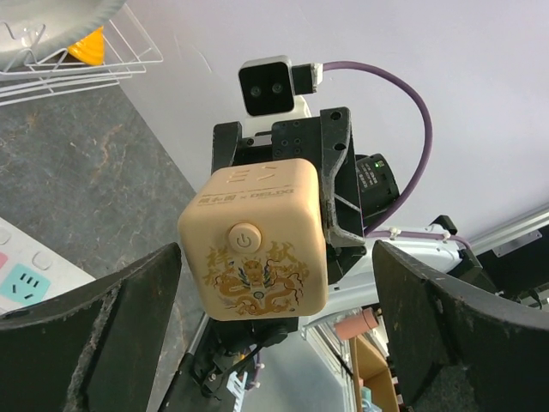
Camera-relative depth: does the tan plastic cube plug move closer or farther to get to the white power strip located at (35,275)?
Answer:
farther
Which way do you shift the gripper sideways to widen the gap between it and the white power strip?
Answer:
right
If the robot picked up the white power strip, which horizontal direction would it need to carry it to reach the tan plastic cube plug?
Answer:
right
